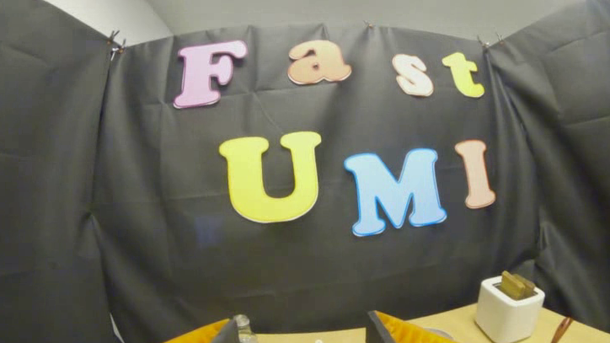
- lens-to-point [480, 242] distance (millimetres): 933
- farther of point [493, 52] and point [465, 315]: point [493, 52]
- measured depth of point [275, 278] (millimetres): 850
